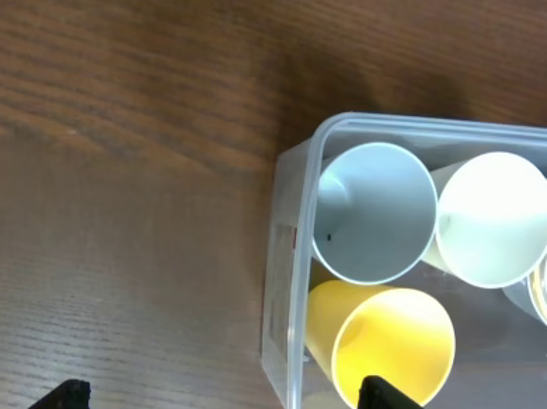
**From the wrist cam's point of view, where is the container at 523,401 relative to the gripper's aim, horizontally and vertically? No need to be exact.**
25 cm right, 20 cm down

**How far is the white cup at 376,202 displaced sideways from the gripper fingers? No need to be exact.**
11 cm right

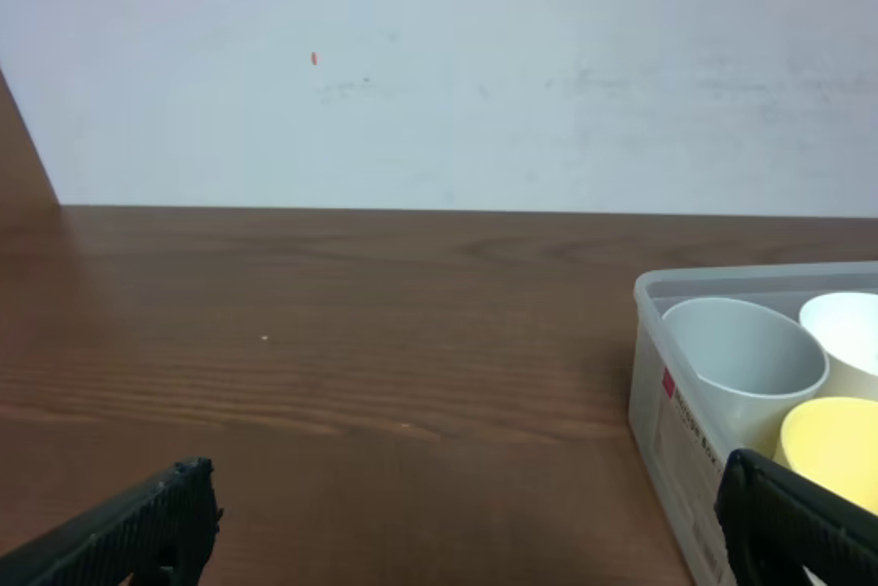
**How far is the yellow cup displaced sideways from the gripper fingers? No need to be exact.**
17 cm right

